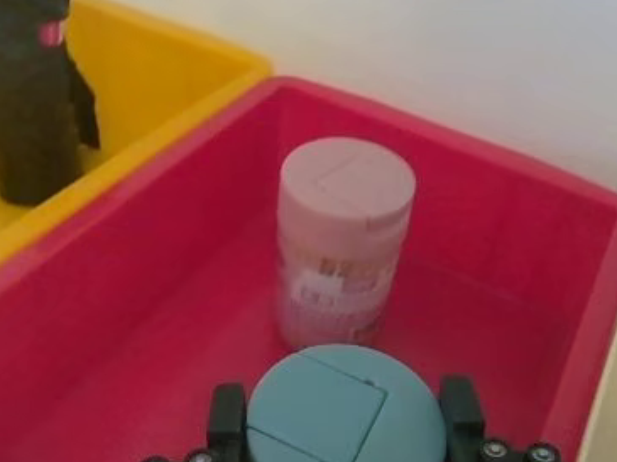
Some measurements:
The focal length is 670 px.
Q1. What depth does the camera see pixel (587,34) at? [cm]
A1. 31.6

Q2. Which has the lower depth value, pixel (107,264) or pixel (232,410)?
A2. pixel (232,410)

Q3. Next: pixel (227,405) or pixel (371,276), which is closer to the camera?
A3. pixel (227,405)

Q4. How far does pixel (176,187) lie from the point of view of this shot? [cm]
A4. 27.1

